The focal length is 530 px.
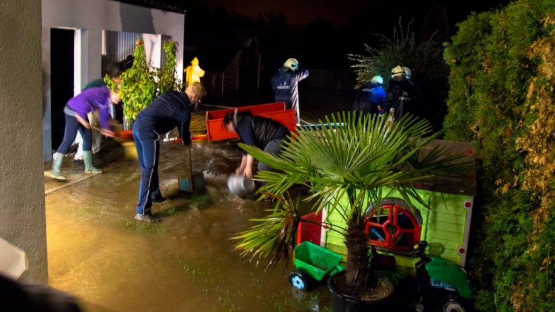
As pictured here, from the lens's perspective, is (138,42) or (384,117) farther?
(138,42)

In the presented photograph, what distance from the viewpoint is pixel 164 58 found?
43.6 feet

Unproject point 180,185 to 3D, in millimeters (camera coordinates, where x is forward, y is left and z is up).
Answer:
(8375, 1525, -461)

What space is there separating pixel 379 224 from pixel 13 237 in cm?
330

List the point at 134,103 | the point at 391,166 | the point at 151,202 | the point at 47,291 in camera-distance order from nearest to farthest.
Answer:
the point at 47,291 < the point at 391,166 < the point at 151,202 < the point at 134,103

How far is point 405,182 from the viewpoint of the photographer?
4.11 m

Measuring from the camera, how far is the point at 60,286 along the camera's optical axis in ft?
17.3

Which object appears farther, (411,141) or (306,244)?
(306,244)

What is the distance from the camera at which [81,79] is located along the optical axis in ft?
33.4

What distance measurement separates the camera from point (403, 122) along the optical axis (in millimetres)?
4621

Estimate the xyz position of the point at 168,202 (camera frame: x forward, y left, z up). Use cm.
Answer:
(799, 164, -69)

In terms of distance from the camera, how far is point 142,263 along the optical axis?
19.4 ft

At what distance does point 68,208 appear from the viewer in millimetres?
7523

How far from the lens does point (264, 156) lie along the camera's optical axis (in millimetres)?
4355

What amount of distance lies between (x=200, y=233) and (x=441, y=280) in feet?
10.5

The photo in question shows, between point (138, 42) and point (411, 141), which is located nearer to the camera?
point (411, 141)

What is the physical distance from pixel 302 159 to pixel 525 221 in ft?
5.84

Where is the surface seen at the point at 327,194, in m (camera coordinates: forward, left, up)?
(4.03, -0.38, -0.29)

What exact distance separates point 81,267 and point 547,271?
4476 mm

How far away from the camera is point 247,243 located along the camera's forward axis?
433cm

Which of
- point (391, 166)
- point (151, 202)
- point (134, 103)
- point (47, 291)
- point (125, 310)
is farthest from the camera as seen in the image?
point (134, 103)

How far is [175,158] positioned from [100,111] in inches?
93.6

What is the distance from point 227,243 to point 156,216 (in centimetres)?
130
